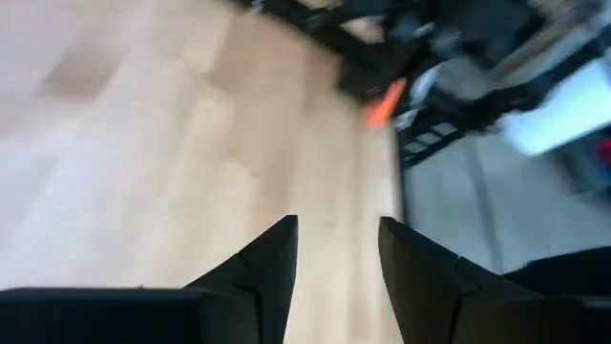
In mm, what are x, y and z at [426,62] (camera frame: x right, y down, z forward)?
(116, -111, 304)

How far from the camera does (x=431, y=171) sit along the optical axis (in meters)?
2.106

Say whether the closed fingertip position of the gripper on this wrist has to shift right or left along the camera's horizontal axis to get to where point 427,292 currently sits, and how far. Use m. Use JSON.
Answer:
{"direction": "right", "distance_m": 0.017}

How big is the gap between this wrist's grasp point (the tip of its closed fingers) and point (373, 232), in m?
0.346

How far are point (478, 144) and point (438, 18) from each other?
8.997 feet

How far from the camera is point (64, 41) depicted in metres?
0.331

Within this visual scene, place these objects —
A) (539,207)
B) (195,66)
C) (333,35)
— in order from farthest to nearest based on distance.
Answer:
(539,207), (333,35), (195,66)

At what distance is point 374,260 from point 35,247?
0.359 m

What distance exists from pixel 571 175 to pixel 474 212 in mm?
1774

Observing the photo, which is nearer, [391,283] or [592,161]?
[391,283]

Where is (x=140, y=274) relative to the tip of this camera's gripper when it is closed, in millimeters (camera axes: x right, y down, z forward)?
(-160, 70, 166)

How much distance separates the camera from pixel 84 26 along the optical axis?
0.351 meters

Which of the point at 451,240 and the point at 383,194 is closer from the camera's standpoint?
the point at 383,194

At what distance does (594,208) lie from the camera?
3.296 m

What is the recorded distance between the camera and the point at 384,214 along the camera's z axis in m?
0.467

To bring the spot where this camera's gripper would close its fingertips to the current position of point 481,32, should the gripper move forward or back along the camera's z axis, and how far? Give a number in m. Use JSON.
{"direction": "forward", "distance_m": 0.138}

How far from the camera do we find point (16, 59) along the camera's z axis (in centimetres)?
30.0

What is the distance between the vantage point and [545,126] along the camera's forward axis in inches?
113.29

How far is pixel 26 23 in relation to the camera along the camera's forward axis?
31.9cm

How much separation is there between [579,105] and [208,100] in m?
3.399

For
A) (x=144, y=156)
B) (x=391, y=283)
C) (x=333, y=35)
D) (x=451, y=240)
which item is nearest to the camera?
(x=391, y=283)

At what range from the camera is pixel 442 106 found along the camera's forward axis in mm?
683

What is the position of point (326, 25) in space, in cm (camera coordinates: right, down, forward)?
(3.3, -26.8, 55.2)

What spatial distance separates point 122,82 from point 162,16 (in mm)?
131

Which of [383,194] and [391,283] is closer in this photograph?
[391,283]

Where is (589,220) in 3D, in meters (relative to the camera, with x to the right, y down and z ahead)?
(2.874, 0.460, 3.127)

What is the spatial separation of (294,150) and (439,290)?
0.374m
